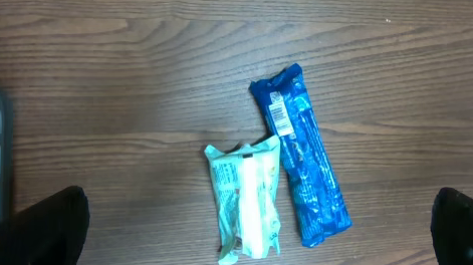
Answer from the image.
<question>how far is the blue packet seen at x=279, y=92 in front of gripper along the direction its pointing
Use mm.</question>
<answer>Around 244 mm</answer>
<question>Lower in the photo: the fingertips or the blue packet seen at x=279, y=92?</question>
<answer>The fingertips</answer>
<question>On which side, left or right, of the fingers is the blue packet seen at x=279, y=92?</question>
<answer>Right</answer>
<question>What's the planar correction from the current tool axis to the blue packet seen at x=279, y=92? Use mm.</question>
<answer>Right 26 mm, then down 85 mm</answer>
